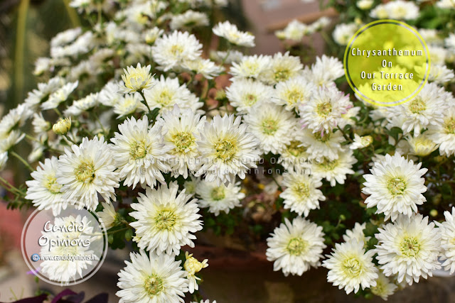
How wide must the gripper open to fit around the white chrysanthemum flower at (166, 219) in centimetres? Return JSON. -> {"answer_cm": 5}
